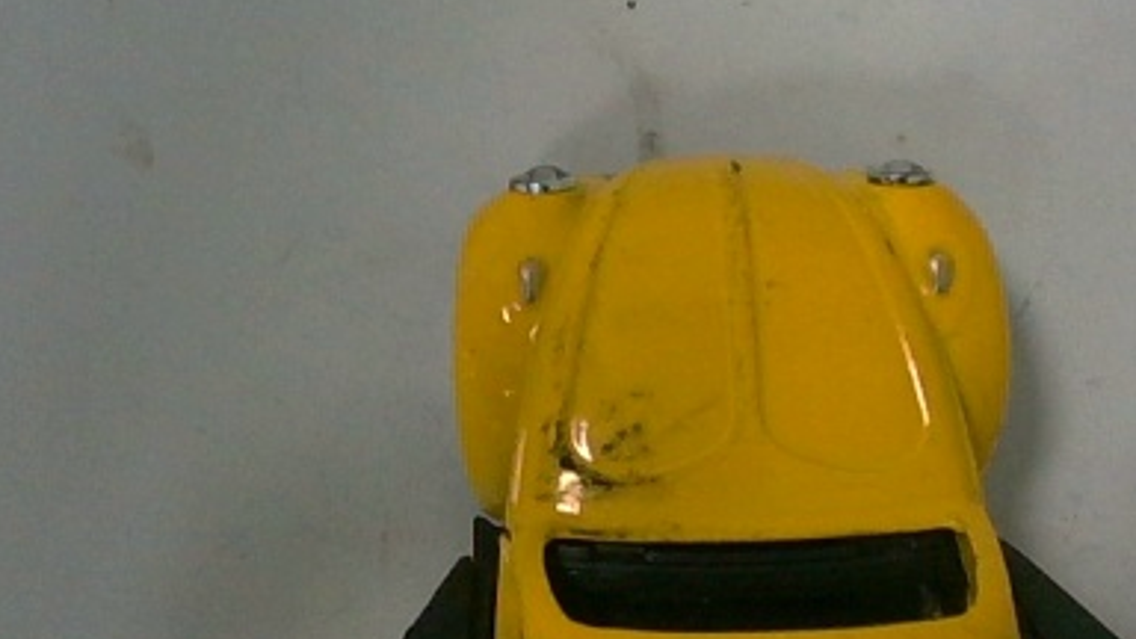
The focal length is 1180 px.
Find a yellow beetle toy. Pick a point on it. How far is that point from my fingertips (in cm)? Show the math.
Where the fingertips would meet: at (679, 580), depth ≈ 10.0 cm
Yellow beetle toy: at (746, 602), depth ≈ 8.3 cm
Ahead = object depth - fingertip depth = 8.3 - 10.0 = -1.7 cm
Right of the fingertips ≈ 0.3 cm
Down from the fingertips ≈ -0.2 cm
Straight-line distance = √(ahead² + right² + down²) = √((-1.7)² + 0.3² + (-0.2)²) = 1.7 cm
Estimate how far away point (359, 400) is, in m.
0.12
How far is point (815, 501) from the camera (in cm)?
8.6
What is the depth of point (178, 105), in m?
0.13
